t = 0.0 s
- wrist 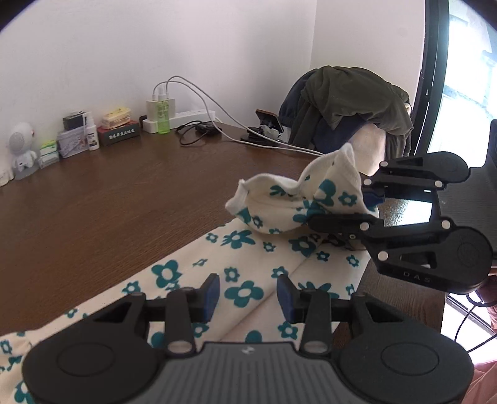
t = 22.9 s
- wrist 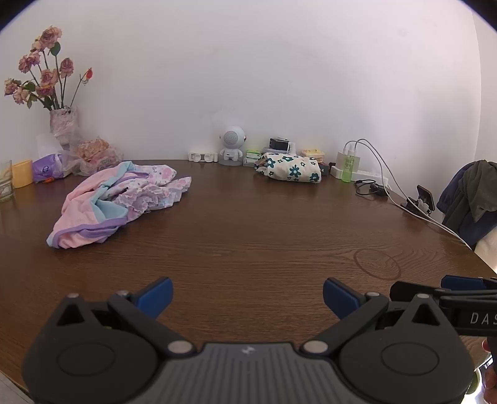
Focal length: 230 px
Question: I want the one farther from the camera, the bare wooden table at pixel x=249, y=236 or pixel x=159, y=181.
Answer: In this photo, of the bare wooden table at pixel x=249, y=236 and pixel x=159, y=181, the more distant one is pixel x=159, y=181.

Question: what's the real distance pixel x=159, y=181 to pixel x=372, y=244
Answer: The distance from pixel x=159, y=181 to pixel x=372, y=244 is 41.0 centimeters.

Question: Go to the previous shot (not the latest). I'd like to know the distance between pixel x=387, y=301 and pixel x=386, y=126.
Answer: The distance from pixel x=387, y=301 to pixel x=386, y=126 is 64.0 centimeters.

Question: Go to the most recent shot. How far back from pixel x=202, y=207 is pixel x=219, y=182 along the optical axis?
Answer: With pixel x=202, y=207 set to zero depth, pixel x=219, y=182 sits at 14.6 centimeters.

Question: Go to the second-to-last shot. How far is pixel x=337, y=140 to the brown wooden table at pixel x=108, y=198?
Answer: Measured point to point, pixel x=337, y=140 and the brown wooden table at pixel x=108, y=198 are 68.1 centimeters apart.

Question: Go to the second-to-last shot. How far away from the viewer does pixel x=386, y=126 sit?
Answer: The distance between the lens and pixel x=386, y=126 is 59.4 centimeters.

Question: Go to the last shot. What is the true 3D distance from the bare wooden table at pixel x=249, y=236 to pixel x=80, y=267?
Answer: From the bare wooden table at pixel x=249, y=236 to pixel x=80, y=267 it is 23.7 centimeters.

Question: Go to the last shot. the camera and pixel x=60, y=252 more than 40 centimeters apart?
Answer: No.

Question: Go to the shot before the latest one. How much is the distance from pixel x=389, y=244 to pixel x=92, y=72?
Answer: As the crow flies, pixel x=389, y=244 to pixel x=92, y=72 is 70.7 centimeters.

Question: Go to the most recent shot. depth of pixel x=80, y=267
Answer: The depth of pixel x=80, y=267 is 22.7 centimeters.

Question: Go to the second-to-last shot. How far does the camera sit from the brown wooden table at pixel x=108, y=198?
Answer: The brown wooden table at pixel x=108, y=198 is at a depth of 28.5 centimeters.

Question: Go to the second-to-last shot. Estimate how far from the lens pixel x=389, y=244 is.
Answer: Looking through the camera, pixel x=389, y=244 is about 13.4 centimeters away.

